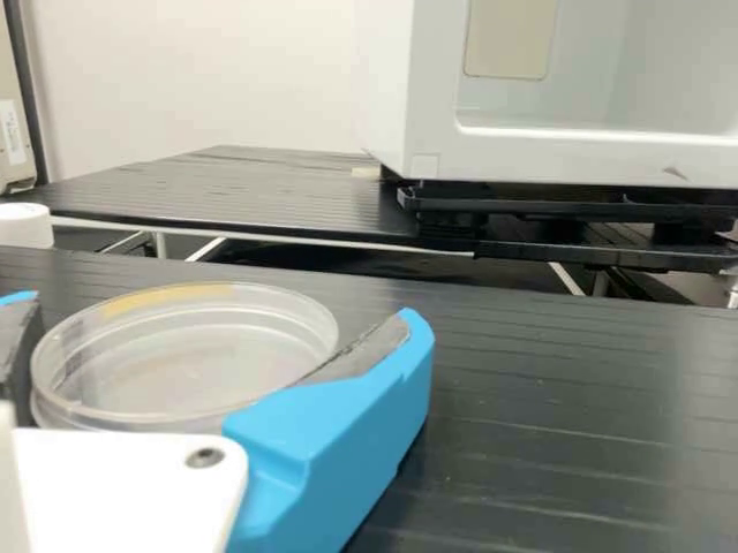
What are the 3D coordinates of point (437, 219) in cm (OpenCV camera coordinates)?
(4.1, -3.4, 31.0)

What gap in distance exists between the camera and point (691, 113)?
1.186 ft

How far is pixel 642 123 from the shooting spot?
14.66 inches

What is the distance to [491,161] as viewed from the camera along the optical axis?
293 millimetres

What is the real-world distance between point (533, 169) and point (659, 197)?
0.083 m

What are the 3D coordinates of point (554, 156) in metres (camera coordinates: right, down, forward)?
(0.103, -0.067, 0.290)

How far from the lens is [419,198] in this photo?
0.964ft

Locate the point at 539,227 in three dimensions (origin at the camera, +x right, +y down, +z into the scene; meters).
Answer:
(0.106, -0.030, 0.323)

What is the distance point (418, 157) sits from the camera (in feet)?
0.956

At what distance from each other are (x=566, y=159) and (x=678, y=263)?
0.088 m

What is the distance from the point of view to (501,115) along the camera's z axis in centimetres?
38.8

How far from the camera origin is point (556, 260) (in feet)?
0.991

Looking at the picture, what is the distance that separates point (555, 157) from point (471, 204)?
52 mm

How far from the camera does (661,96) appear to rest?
1.199ft

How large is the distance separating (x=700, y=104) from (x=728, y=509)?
33.1 cm

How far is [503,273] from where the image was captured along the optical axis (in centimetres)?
30.5
